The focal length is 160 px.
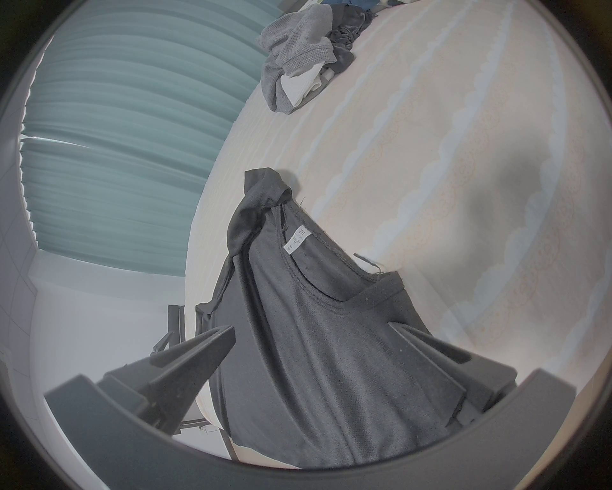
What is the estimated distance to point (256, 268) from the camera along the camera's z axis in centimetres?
24.4

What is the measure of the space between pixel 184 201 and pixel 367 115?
1864 mm

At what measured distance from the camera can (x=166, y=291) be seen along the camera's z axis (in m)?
1.881

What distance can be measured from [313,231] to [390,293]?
0.093 metres

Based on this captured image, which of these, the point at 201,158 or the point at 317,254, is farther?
the point at 201,158

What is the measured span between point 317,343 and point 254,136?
51.2 cm

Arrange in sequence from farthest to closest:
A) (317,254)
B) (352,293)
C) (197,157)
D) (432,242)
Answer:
1. (197,157)
2. (317,254)
3. (352,293)
4. (432,242)

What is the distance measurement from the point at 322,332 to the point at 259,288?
0.405 feet

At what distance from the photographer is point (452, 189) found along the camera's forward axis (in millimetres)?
83

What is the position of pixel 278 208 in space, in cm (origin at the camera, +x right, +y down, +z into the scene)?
(-3.6, -4.9, 21.5)

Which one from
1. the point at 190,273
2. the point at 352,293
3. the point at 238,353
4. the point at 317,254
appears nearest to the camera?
the point at 352,293

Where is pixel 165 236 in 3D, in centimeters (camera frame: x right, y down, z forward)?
(-167.2, -10.1, 160.2)

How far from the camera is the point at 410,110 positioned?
106 millimetres

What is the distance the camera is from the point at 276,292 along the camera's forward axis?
0.651ft

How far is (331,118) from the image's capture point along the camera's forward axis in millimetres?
180

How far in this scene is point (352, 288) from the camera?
124 millimetres

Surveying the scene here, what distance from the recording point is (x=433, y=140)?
0.093m

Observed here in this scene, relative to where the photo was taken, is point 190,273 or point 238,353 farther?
point 190,273

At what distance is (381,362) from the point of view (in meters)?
0.096

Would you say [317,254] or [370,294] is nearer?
[370,294]

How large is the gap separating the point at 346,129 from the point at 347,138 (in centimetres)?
1.4

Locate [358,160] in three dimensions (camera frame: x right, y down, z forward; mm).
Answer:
(51, -82, 144)

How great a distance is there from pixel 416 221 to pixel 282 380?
21.3 centimetres
